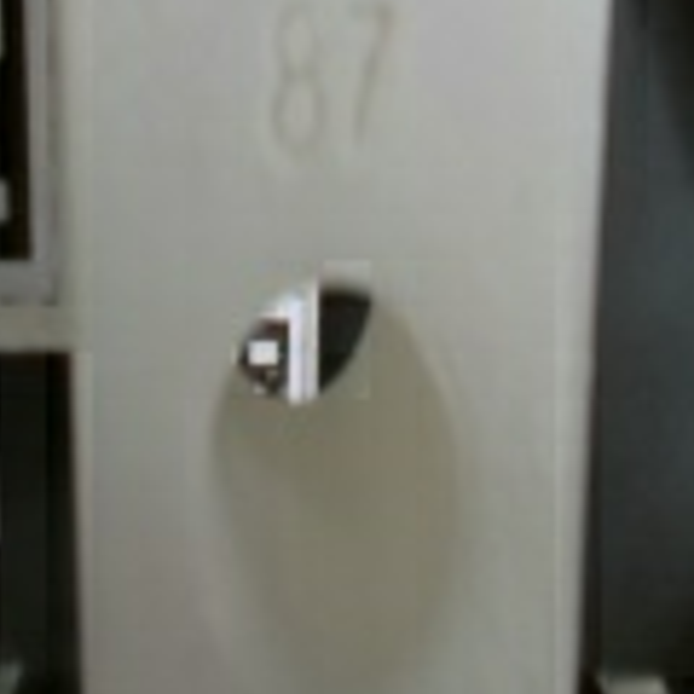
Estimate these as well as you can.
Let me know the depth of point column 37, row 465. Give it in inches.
8.0 inches
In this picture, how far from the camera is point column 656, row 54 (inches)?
8.1 inches
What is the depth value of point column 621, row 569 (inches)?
8.9 inches
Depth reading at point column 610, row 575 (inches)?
8.9 inches
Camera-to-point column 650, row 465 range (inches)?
8.8 inches
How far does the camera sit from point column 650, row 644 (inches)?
9.1 inches
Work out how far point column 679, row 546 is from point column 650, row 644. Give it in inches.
0.6 inches
